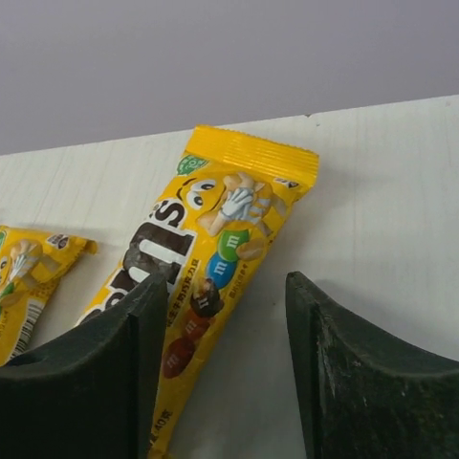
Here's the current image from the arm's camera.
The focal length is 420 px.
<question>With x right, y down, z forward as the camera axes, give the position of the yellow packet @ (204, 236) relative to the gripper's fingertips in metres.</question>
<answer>(-0.008, -0.015, -0.001)</answer>
